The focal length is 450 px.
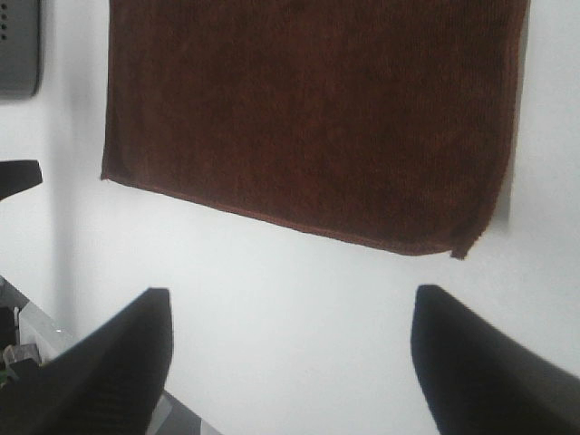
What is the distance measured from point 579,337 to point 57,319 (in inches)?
20.91

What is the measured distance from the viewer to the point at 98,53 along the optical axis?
391 mm

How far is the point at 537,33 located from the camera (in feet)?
0.57

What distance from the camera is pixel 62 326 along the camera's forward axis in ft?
1.73

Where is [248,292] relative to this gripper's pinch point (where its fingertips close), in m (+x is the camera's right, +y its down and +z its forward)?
(-0.028, 0.029, 0.181)

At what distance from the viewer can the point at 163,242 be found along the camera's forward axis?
1.192ft

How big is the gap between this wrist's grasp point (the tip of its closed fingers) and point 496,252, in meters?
0.11

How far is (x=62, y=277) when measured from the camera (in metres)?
0.51

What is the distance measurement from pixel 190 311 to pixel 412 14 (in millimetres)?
258

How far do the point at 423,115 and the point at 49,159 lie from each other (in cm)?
42.7

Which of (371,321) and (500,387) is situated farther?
(371,321)

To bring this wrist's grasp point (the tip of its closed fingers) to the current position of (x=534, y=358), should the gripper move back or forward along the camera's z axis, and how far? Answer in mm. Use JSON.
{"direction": "back", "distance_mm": 37}

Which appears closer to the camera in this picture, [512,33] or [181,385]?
[512,33]

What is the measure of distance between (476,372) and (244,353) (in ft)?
0.81

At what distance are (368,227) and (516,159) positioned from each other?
75 mm

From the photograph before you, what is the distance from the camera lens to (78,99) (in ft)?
1.40

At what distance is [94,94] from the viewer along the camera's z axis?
40.5 centimetres

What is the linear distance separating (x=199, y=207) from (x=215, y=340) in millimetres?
98

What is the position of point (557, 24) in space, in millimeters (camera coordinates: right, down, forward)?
(99, -66, 170)

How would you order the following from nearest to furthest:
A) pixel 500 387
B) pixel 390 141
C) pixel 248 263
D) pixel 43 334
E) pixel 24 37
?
1. pixel 500 387
2. pixel 390 141
3. pixel 248 263
4. pixel 24 37
5. pixel 43 334

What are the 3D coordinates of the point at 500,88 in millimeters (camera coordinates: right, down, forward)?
(84, -45, 182)

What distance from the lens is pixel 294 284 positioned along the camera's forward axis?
27.3 centimetres

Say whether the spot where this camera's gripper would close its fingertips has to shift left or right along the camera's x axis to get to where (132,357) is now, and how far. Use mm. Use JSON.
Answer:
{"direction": "left", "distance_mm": 32}

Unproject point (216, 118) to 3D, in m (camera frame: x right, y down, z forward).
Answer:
(-0.049, -0.055, 0.298)

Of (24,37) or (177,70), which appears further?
(24,37)

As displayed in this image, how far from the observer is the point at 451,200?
0.20 m

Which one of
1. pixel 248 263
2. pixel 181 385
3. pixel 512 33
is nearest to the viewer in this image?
pixel 512 33
